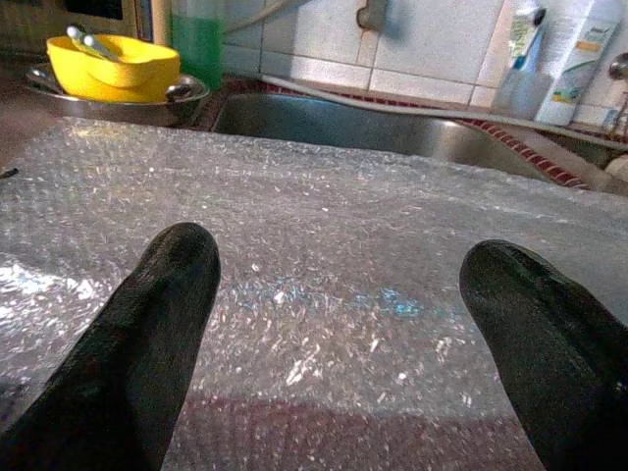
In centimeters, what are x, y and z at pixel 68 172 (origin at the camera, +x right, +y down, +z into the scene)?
(-14.6, -3.8, 23.4)

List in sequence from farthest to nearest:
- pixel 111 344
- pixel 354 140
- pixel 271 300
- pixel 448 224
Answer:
pixel 354 140 > pixel 448 224 > pixel 271 300 > pixel 111 344

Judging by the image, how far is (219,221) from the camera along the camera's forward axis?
21.3 cm

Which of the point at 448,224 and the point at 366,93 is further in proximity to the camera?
the point at 366,93

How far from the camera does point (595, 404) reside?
61mm

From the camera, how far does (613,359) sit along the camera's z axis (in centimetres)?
6.1

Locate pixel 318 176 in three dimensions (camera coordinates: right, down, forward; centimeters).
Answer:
(0.2, -4.2, 27.9)

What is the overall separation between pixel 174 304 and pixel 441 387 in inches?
6.10

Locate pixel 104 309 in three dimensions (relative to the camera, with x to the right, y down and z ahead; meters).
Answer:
(-0.036, 0.012, 0.068)

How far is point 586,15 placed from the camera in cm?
59.3

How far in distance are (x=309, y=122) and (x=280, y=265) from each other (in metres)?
0.48

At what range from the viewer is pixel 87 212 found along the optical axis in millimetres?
202

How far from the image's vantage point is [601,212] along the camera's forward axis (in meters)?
0.31

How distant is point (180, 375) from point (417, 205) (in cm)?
21.4

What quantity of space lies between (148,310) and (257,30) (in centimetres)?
66.5

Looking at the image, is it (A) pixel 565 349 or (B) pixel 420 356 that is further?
(B) pixel 420 356

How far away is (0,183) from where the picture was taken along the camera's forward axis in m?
0.21

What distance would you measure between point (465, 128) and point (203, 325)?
62.7 cm

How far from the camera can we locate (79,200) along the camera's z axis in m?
0.21

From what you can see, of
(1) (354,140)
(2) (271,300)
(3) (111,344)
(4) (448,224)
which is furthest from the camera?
(1) (354,140)

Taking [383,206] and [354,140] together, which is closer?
[383,206]

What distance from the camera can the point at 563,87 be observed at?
64.4 centimetres

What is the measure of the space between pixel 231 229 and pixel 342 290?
0.07 meters
